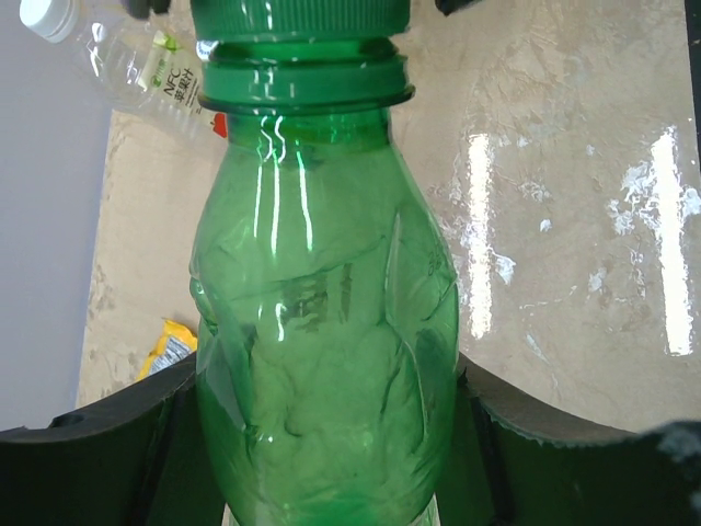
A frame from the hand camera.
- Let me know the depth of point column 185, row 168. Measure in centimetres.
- 55.1 centimetres
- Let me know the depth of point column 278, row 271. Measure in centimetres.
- 6.2 centimetres
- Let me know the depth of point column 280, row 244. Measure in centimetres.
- 6.2 centimetres
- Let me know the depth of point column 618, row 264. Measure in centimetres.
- 32.8 centimetres
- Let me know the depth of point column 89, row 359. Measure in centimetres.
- 57.9 centimetres
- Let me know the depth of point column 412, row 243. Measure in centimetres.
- 7.1 centimetres
